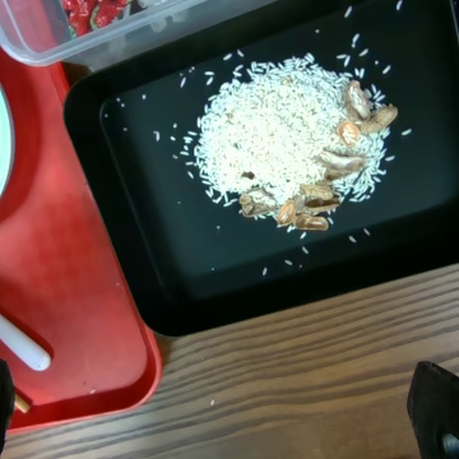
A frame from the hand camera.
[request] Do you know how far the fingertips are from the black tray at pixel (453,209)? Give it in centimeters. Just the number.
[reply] 26.5
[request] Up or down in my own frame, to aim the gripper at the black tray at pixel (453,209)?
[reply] down
